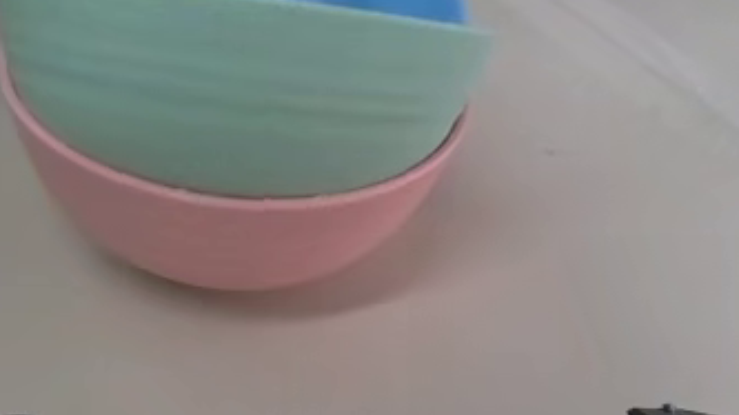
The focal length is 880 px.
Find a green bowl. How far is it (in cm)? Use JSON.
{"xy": [220, 85], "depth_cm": 18.6}
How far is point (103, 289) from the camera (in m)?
0.242
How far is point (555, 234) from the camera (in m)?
0.285
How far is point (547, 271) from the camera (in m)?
0.270
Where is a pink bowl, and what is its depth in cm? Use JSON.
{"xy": [245, 218], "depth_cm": 20.6}
